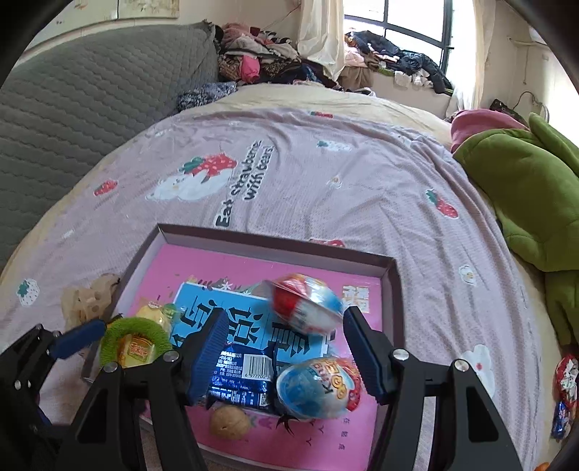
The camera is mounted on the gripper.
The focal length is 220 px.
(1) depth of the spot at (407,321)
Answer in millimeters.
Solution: 210 millimeters
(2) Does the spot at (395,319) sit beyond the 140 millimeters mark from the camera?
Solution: yes
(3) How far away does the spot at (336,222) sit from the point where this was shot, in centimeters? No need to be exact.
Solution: 30 centimeters
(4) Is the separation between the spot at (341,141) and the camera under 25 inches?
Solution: yes
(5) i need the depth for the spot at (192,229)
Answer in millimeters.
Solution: 258 millimeters
